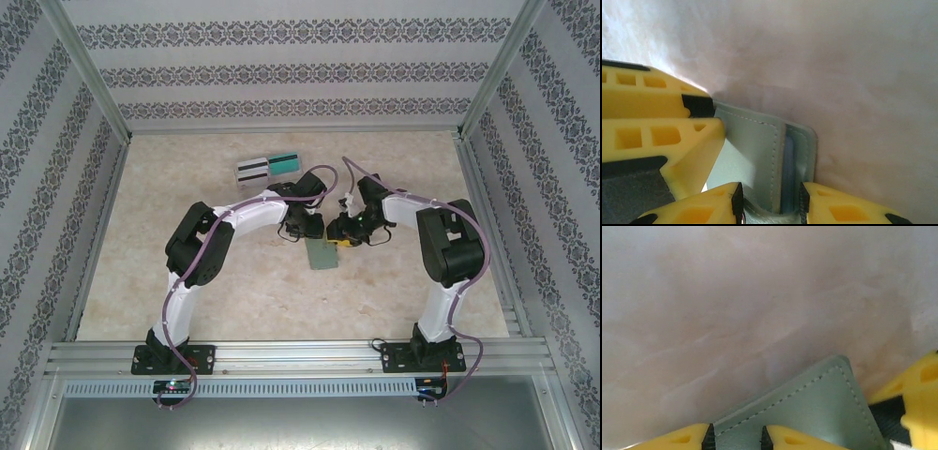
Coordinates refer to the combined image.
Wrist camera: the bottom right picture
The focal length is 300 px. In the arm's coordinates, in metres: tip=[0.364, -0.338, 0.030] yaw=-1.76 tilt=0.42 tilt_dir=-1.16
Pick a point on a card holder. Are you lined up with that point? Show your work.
Card holder: pixel (816, 407)
Spot straight below the gripper: (734, 433)
Gap right in the picture ≈ 0.026 m
Gap up in the picture ≈ 0.007 m
Picture right, in the arm's axes = (cos(yaw), sin(yaw)) = (cos(-1.76), sin(-1.76)) = (-0.188, -0.982)
Picture up, in the arm's axes = (-sin(yaw), cos(yaw)) = (0.982, -0.188)
Move = gap right * picture right + gap up * picture up = 0.026 * (-0.188, -0.982) + 0.007 * (0.982, -0.188) = (0.002, -0.027) m
New position = tip + move = (0.364, -0.338) + (0.002, -0.027) = (0.366, -0.365) m
Length of the move = sqrt(0.002^2 + (-0.027)^2) = 0.027 m
Lined up (within 0.02 m)? 0.027 >= 0.02, so no
